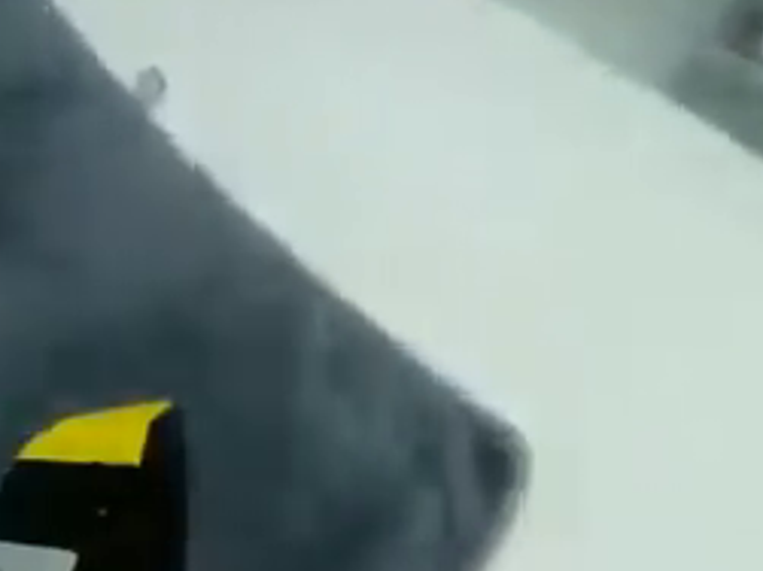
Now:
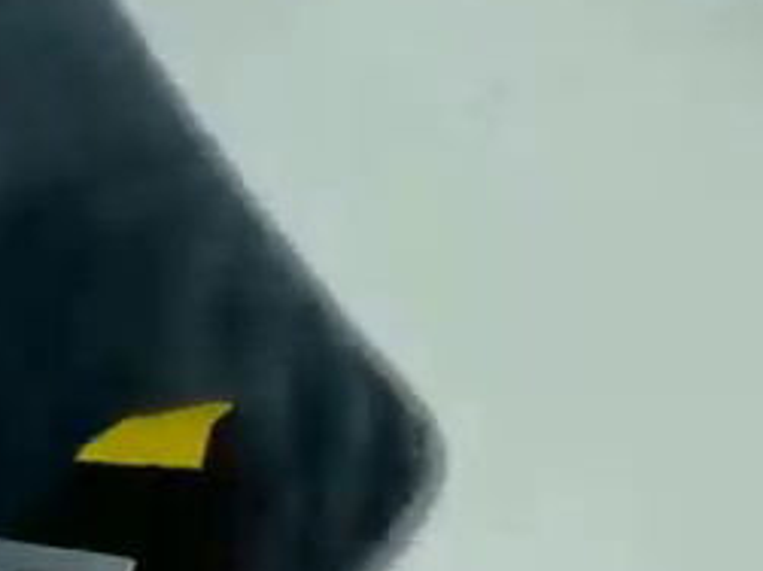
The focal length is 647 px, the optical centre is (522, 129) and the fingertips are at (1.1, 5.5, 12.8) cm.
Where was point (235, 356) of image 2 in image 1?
[348, 413]
